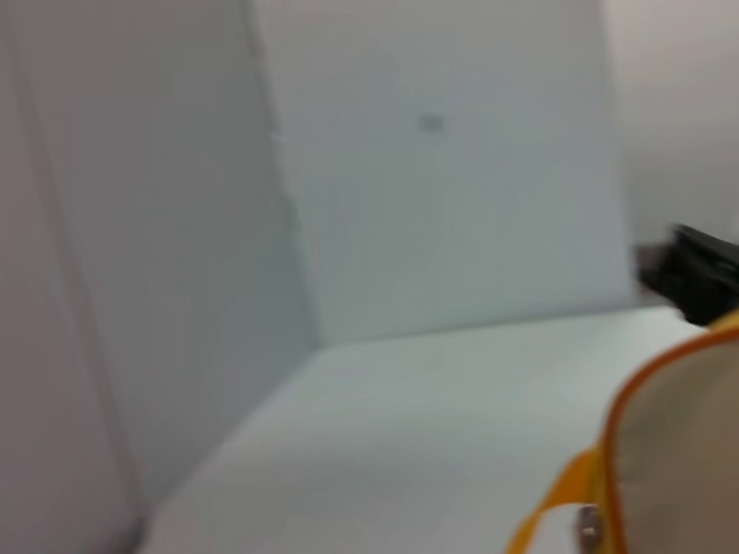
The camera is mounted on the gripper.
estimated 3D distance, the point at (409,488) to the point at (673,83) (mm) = 1862
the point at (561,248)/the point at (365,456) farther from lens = point at (561,248)
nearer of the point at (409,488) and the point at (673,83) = point at (409,488)
